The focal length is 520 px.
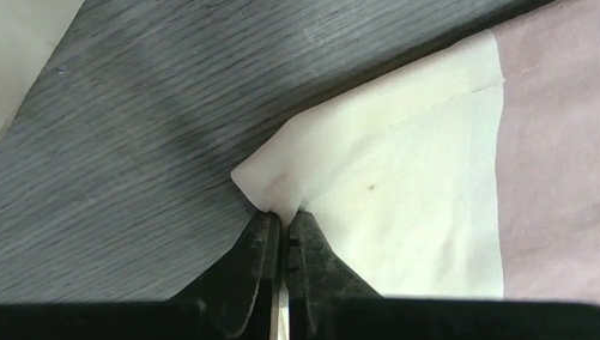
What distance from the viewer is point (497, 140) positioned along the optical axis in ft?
0.479

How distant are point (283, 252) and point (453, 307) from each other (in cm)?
8.0

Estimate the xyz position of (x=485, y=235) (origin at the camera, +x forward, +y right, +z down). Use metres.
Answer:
(0.163, 0.058, 0.020)

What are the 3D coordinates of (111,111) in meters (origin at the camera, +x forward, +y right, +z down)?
(0.128, -0.047, -0.015)

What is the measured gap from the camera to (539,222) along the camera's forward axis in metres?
0.163

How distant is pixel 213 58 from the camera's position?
12.6cm

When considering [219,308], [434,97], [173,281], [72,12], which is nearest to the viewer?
[219,308]

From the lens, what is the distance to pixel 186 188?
0.142 metres

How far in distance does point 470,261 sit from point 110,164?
0.113 m

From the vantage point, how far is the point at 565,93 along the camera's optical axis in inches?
5.55

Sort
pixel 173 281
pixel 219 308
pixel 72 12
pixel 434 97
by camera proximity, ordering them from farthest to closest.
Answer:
pixel 173 281
pixel 434 97
pixel 72 12
pixel 219 308

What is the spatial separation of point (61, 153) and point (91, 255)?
1.31 inches

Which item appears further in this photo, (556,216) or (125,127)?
(556,216)

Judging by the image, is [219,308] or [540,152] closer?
[219,308]

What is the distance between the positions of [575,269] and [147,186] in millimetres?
141

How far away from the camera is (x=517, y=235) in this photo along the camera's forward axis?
0.541 feet

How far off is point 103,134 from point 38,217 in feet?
0.104

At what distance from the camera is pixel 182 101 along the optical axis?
0.130 metres

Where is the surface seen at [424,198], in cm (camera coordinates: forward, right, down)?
(15.2, 3.6, 0.8)

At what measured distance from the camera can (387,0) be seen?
12.5 cm

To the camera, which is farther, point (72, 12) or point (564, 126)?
point (564, 126)

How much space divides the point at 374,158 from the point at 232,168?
3.9 cm

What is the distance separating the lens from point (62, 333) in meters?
0.033
